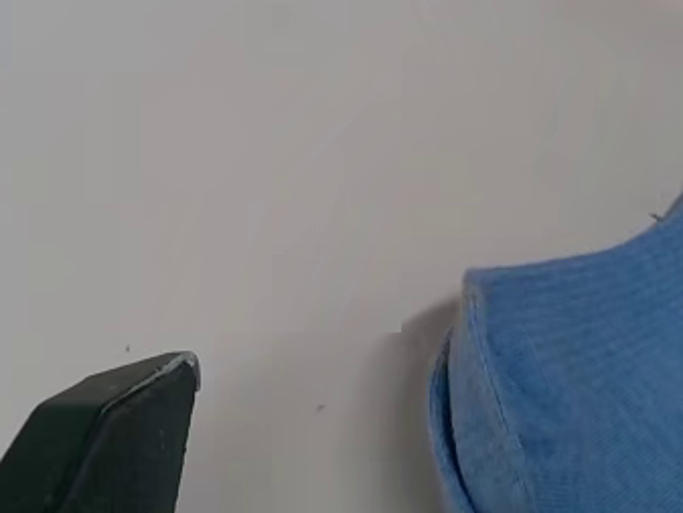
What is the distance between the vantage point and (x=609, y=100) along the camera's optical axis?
300 millimetres

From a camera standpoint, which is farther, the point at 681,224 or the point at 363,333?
the point at 681,224

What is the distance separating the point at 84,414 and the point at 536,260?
169mm

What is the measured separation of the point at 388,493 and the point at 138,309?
0.066m

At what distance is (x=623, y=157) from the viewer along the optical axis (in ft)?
0.910

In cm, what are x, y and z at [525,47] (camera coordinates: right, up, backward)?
(7.0, 8.0, -30.5)

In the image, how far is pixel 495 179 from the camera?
24.4 centimetres

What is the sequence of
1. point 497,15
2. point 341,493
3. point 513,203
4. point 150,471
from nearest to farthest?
1. point 150,471
2. point 341,493
3. point 513,203
4. point 497,15

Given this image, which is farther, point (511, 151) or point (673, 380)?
point (511, 151)

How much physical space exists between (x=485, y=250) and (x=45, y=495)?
169mm

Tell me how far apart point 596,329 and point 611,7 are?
213mm

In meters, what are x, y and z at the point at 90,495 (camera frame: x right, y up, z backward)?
(-0.021, -0.020, -0.069)

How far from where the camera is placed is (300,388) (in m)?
0.173

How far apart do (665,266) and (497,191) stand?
0.177ft

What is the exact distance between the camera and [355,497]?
0.523 ft

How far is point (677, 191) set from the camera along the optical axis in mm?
275

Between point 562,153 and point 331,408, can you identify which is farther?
point 562,153

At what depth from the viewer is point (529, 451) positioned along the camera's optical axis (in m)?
0.167

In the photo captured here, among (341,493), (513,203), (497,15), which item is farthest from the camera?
(497,15)

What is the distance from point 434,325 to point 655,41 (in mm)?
223

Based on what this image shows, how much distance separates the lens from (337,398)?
0.571ft

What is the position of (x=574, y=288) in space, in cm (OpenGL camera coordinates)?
(6.0, -0.8, -20.5)

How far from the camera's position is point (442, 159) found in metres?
0.242
